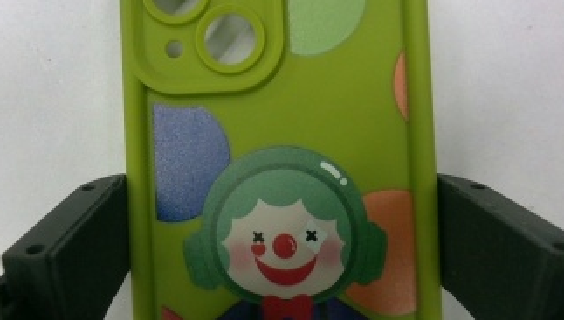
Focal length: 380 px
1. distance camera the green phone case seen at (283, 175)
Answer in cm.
Estimated at 8.6 cm.
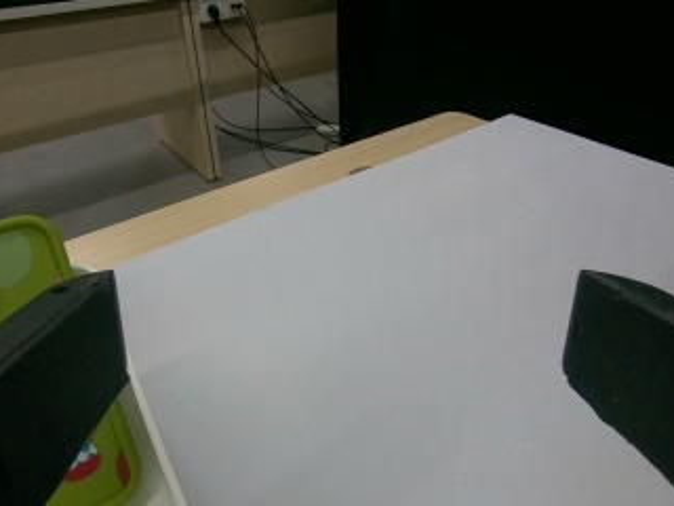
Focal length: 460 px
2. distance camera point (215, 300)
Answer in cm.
Estimated at 35.5 cm.
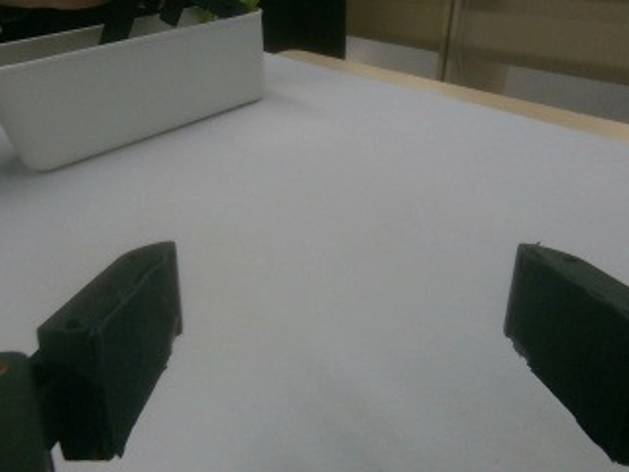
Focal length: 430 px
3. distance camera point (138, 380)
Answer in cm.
Estimated at 7.5 cm.
